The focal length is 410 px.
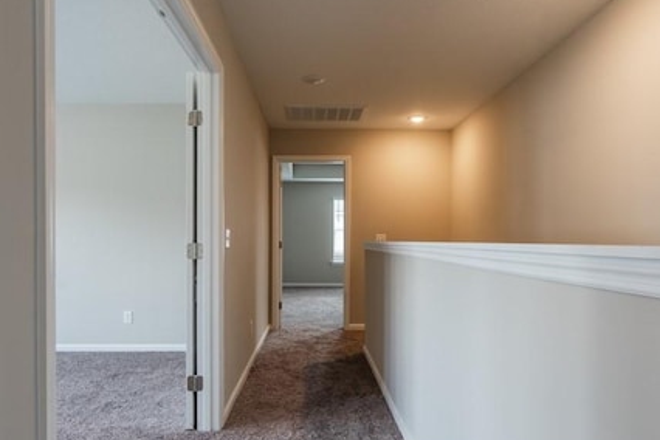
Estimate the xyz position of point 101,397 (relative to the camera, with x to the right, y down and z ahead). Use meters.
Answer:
(-1.56, 1.22, 2.69)

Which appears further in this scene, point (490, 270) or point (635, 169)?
point (635, 169)

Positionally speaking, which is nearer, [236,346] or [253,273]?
[236,346]

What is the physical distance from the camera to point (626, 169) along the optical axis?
228 cm

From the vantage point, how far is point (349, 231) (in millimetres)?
4859

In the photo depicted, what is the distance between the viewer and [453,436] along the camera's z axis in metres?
1.45

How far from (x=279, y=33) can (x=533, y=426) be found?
8.44 ft

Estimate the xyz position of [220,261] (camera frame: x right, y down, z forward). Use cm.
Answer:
(-60, 23, 224)

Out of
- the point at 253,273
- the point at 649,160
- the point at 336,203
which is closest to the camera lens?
the point at 649,160

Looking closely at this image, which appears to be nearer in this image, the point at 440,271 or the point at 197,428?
the point at 440,271

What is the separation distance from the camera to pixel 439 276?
1.66 m

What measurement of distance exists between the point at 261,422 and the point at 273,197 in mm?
3049

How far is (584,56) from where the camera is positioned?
8.67 ft

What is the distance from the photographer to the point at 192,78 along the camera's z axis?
90.3 inches

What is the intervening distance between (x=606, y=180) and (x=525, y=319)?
1.87m

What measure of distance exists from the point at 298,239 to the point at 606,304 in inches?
350

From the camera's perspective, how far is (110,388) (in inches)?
113

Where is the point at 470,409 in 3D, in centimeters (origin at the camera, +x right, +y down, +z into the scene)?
(46, 62, 132)

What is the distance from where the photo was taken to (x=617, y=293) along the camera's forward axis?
0.73 metres

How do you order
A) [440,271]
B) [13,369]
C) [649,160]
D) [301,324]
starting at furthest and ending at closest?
[301,324] > [649,160] > [440,271] > [13,369]

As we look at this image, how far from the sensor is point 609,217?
94.7 inches

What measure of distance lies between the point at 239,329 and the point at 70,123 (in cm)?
273

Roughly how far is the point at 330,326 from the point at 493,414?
4049 mm
